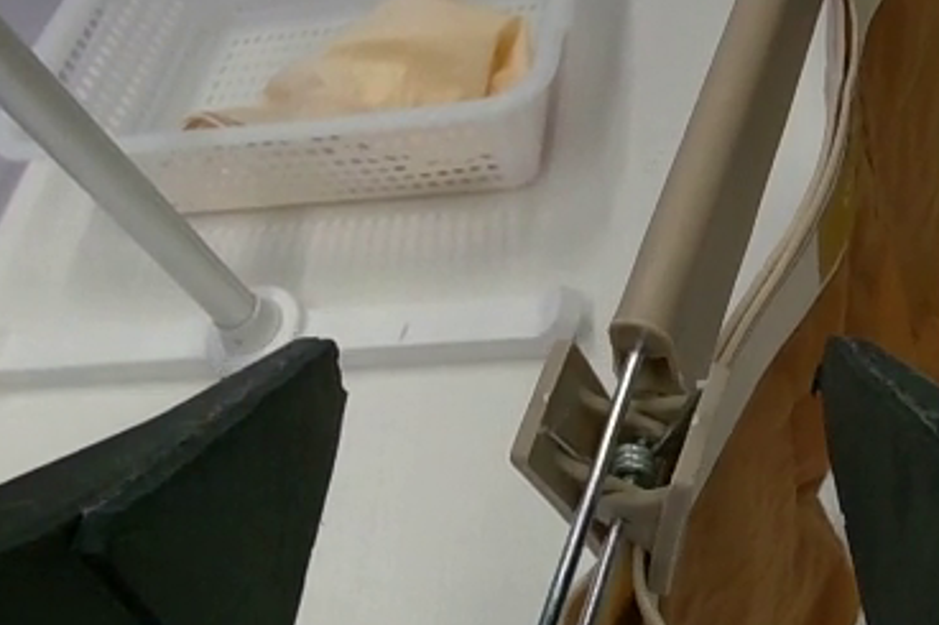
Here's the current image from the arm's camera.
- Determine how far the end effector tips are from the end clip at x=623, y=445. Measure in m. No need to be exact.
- 0.02 m
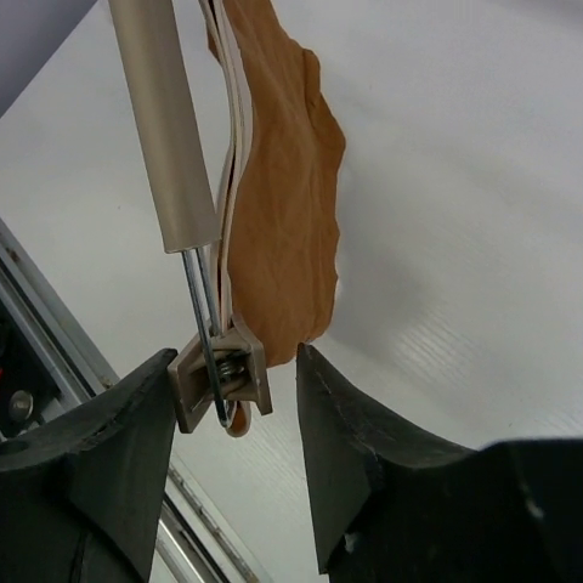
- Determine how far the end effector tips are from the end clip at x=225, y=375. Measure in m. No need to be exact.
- 0.01 m
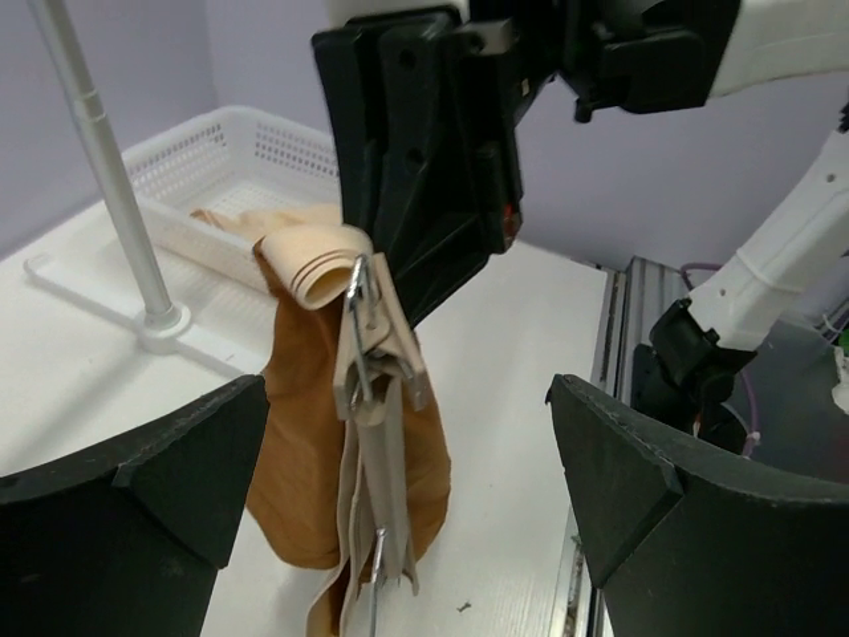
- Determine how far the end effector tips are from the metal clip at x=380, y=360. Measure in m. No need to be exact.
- 0.02 m
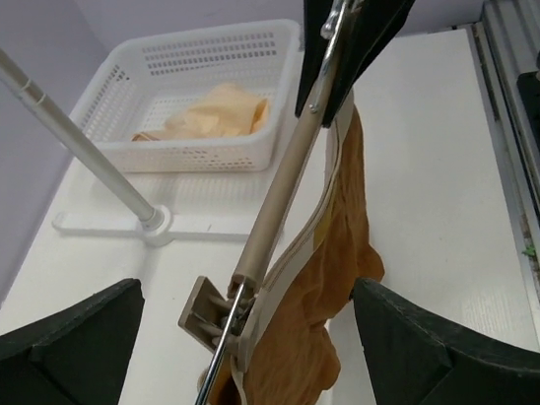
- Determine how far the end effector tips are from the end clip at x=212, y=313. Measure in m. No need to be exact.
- 0.02 m
